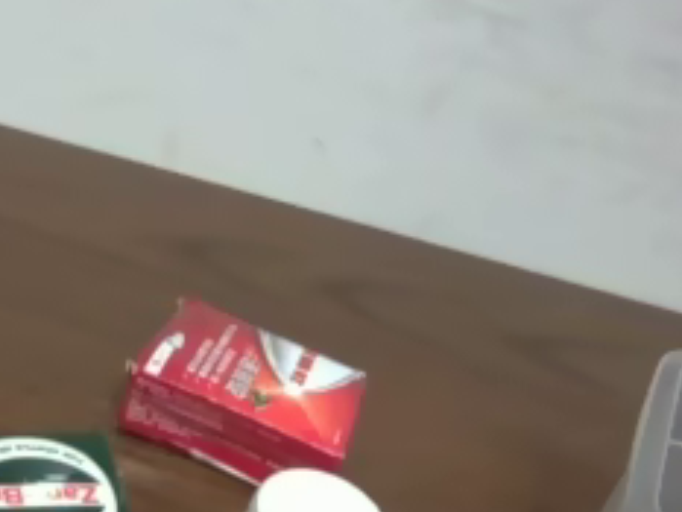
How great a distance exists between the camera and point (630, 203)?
611 mm

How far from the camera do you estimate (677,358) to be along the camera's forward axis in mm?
328

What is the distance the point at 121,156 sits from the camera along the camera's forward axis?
0.593 metres

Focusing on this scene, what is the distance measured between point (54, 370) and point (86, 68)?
0.240 meters

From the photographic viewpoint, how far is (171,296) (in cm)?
47.4

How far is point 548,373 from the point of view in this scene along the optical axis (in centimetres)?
53.0

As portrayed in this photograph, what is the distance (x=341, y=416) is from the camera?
369mm

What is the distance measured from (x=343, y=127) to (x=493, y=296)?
0.441 ft

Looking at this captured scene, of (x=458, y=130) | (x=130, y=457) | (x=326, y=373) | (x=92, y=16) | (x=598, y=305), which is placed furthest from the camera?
(x=598, y=305)

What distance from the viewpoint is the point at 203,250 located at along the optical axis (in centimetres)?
52.7

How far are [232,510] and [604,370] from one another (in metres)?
0.274

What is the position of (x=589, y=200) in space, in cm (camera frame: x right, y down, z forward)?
(14.4, -3.1, 61.1)

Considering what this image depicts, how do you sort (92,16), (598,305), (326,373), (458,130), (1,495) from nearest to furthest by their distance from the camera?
1. (1,495)
2. (326,373)
3. (92,16)
4. (458,130)
5. (598,305)

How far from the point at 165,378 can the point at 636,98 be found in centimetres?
34.8

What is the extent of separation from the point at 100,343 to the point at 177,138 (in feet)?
0.663

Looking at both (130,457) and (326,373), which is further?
(326,373)

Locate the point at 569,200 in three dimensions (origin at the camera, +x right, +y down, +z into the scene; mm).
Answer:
(132, -31, 610)

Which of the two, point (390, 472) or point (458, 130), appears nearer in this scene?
point (390, 472)

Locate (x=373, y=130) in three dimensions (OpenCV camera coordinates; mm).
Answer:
(16, -73, 586)

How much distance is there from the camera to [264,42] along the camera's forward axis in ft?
1.839

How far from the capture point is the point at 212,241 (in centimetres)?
54.0

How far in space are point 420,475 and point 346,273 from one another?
0.174 m
